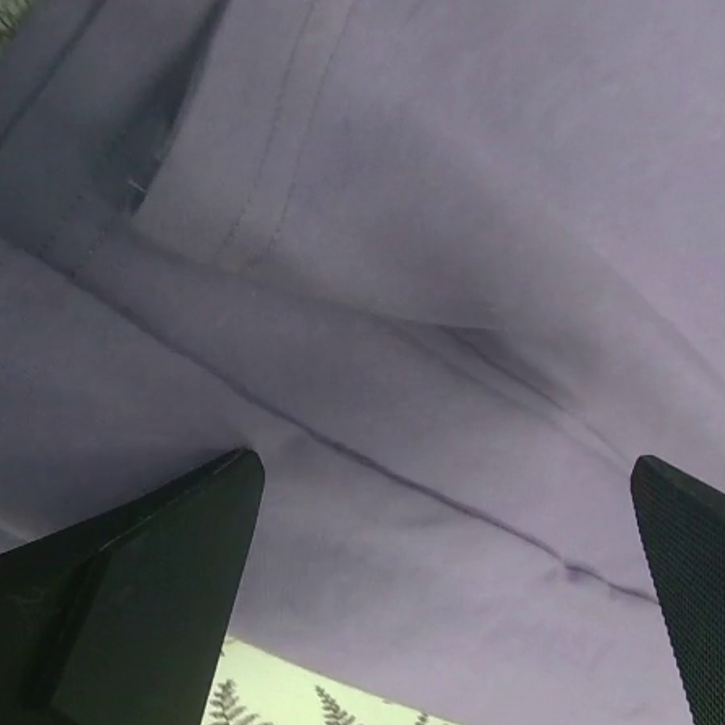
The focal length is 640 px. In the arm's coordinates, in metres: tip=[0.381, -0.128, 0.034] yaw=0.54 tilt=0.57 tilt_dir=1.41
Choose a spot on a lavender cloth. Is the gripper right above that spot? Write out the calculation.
Lavender cloth: at (454, 252)
Where the gripper would land: (412, 426)
Gap right in the picture ≈ 0.007 m
Gap up in the picture ≈ 0.047 m
Picture right, in the arm's axes = (cos(yaw), sin(yaw)) = (cos(0.54), sin(0.54)) = (0.858, 0.514)
Picture up, in the arm's axes = (-sin(yaw), cos(yaw)) = (-0.514, 0.858)
Move = gap right * picture right + gap up * picture up = 0.007 * (0.858, 0.514) + 0.047 * (-0.514, 0.858) = (-0.018, 0.044) m
New position = tip + move = (0.381, -0.128) + (-0.018, 0.044) = (0.363, -0.084) m
Length of the move = sqrt((-0.018)^2 + 0.044^2) = 0.048 m
Lined up (within 0.02 m)? 0.048 >= 0.02, so no
